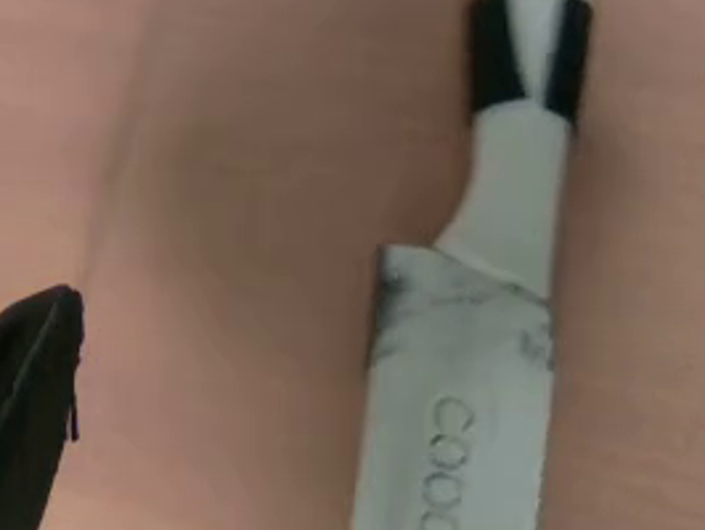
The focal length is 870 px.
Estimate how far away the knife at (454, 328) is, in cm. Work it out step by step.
Actual size ≈ 4.5 cm
Edge pixels: (375, 319), (551, 339)
Size in the image = √((551 - 375)² + (339 - 319)²) = 177 px
Distance from the camera = focal length · actual size / size in the image = 870 · 4.5 / 177 = 22.1 cm
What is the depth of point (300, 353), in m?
0.232
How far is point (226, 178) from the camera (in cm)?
24.1
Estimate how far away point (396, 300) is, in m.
0.220
